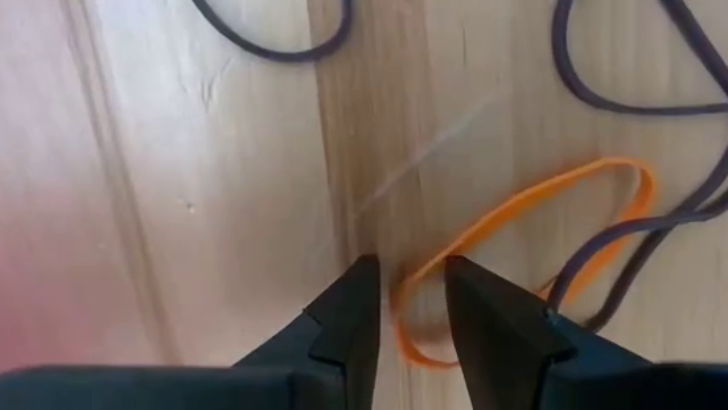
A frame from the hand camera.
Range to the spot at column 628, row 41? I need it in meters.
0.096 m
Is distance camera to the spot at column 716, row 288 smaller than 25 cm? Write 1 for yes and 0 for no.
1
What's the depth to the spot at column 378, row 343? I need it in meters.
0.099 m
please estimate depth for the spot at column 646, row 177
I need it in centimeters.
10.5 cm
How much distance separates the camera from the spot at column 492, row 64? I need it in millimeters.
92 mm
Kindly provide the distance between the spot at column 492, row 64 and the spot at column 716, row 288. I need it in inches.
3.8 in
